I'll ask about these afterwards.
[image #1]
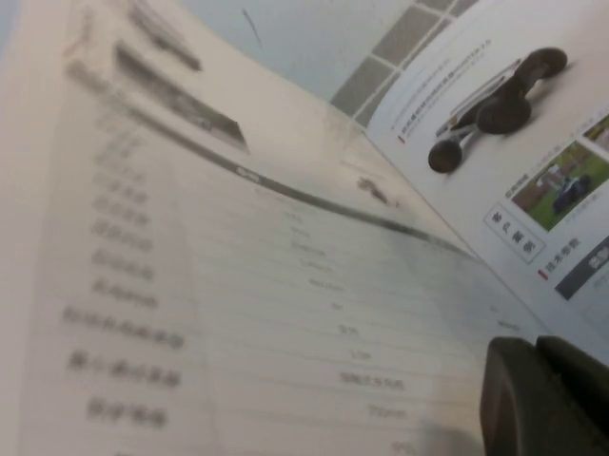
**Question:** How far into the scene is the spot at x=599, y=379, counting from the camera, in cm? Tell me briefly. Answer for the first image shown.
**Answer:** That's 9.1 cm.

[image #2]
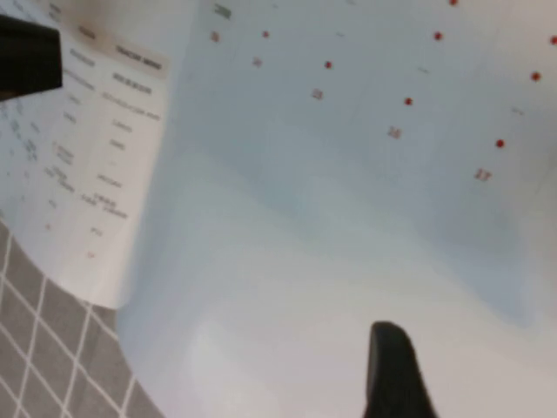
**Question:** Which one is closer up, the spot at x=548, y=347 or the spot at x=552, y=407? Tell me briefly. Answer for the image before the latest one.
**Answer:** The spot at x=552, y=407 is closer to the camera.

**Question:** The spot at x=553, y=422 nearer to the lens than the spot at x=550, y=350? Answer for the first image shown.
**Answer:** Yes

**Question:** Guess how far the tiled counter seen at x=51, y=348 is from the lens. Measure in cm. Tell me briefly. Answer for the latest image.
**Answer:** 35.2 cm, roughly.

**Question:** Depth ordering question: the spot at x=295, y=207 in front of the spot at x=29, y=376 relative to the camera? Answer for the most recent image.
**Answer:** Yes

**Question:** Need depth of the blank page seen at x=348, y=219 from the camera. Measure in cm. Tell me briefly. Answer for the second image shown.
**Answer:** 17.7 cm, roughly.

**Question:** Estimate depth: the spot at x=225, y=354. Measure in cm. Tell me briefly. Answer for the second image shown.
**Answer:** I'd say 21.9 cm.

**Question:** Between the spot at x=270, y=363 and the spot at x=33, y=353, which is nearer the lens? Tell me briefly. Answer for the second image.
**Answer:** Looks like the spot at x=270, y=363.

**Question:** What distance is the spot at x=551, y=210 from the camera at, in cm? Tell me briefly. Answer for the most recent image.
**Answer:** It's about 14.3 cm away.

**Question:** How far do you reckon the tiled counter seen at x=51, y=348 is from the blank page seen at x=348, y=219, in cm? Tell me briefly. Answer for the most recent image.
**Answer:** It comes to 26.0 cm.

